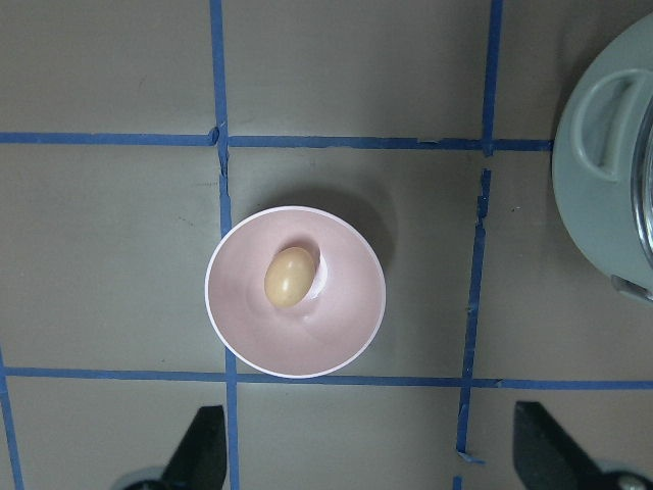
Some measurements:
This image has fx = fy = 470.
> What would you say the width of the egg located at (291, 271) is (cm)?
4.2cm.
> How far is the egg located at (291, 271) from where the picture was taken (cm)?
42.5cm.
